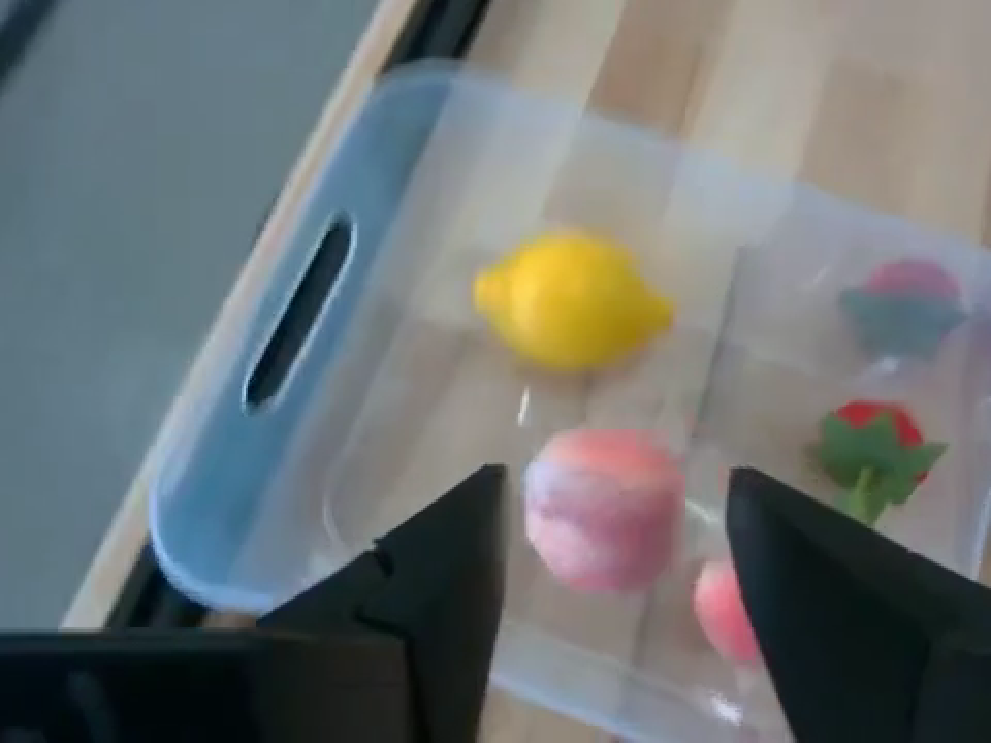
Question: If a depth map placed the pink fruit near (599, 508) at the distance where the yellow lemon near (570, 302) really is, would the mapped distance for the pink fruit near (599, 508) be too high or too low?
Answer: Too high

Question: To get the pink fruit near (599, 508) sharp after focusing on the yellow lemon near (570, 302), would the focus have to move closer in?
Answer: Yes

